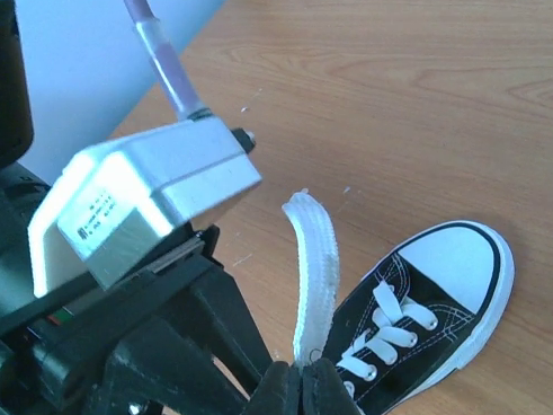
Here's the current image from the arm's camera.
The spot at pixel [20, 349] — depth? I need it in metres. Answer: 0.128
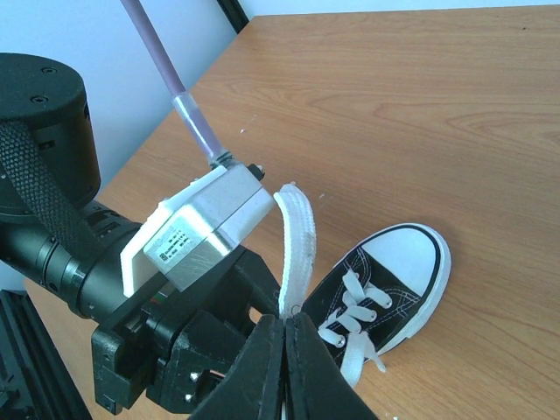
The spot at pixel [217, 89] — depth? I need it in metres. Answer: 0.652
